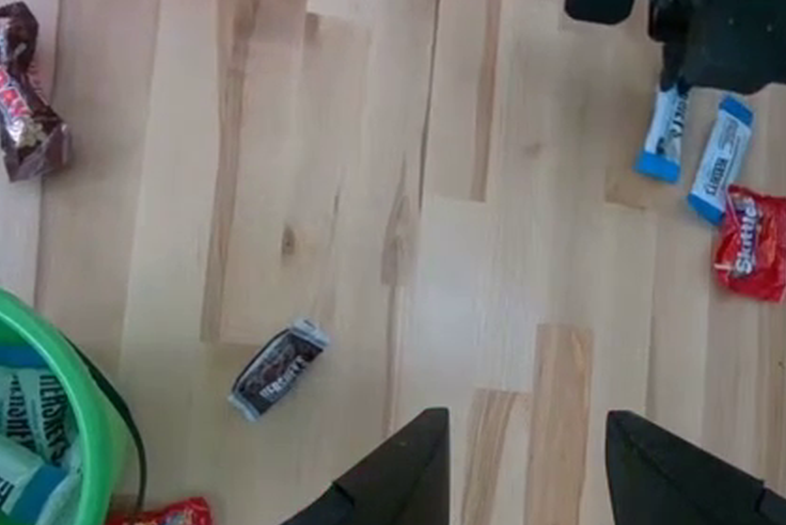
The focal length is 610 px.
Operator: Which way would a fan aimed from the red packet at column 753, row 266 at the small dark sweet at column 32, row 132 push the air, left or right as seen by the camera?
Robot: left
Operator: Is the list [the small dark sweet at column 32, row 132, the red packet at column 753, row 266] already sorted by image x from smallest to largest, with x growing rightward?
Robot: yes
Operator: In OpenGL-style texture coordinates with v = 0 at the bottom of the image, which has the greater v, the small dark sweet at column 32, row 132 or the red packet at column 753, row 266?
Robot: the small dark sweet
